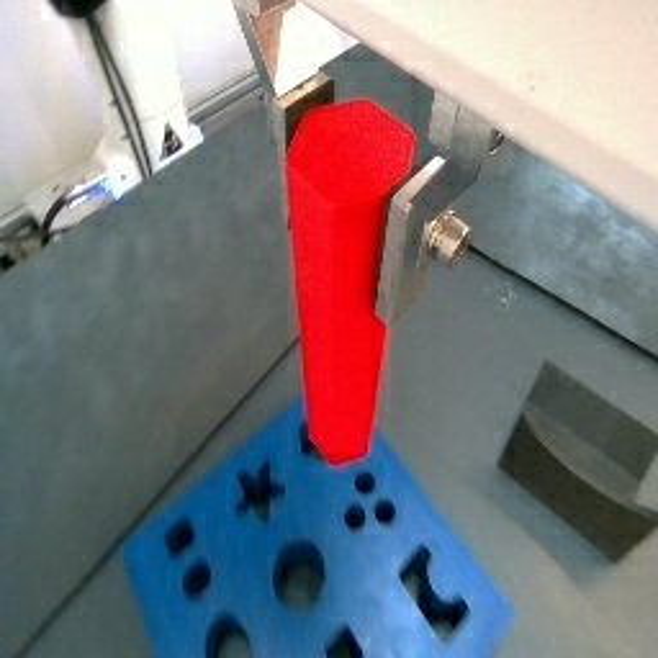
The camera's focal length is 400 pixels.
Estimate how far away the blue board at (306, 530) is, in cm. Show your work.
Actual size ≈ 26.9 cm
Edge pixels: (137, 530), (451, 530)
Size in the image = 451 - 137 = 314 px
Distance from the camera = focal length · actual size / size in the image = 400 · 26.9 / 314 = 34.3 cm
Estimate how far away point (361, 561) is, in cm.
32.9
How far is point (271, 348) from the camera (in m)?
0.488
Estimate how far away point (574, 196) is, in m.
0.535
